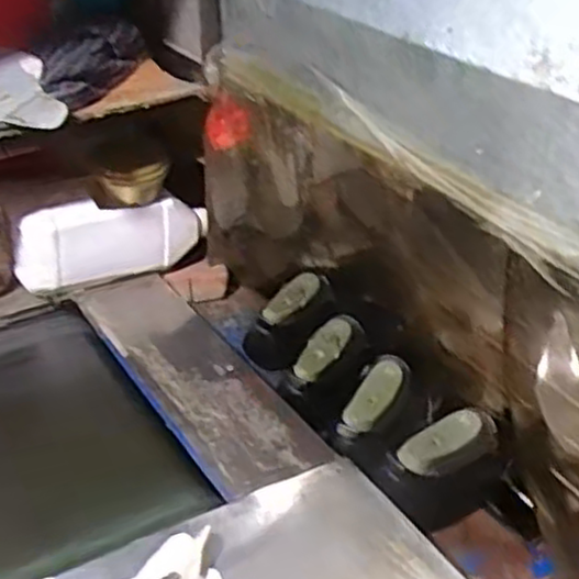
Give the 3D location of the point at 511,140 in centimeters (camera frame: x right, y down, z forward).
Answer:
(19.2, -13.0, 72.3)

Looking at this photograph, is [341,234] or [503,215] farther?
[341,234]

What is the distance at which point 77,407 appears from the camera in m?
1.027

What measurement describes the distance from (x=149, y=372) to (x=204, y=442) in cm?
14.5

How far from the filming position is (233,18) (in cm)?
104.9

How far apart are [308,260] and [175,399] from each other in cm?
33.0

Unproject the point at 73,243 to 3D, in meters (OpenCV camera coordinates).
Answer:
(-0.295, -0.063, 1.126)

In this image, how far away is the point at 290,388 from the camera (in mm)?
990

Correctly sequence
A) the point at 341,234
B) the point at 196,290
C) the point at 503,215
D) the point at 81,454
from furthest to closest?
the point at 196,290 → the point at 341,234 → the point at 81,454 → the point at 503,215

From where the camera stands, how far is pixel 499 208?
2.508 ft

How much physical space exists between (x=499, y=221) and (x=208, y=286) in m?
0.589

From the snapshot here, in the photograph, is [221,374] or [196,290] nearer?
[221,374]

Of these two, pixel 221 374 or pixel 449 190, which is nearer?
pixel 449 190

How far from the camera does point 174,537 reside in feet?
2.521

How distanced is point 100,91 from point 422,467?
0.611 meters

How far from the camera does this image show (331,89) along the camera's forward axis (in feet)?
3.015

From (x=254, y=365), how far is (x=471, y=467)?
1.074ft

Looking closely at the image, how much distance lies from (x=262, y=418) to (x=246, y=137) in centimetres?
37.7

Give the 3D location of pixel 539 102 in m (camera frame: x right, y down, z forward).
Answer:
(0.205, -0.153, 0.683)

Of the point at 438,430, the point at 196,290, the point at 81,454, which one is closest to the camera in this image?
the point at 438,430

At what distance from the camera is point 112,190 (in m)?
1.130

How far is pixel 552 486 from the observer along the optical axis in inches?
38.31

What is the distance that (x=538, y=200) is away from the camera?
0.724 meters
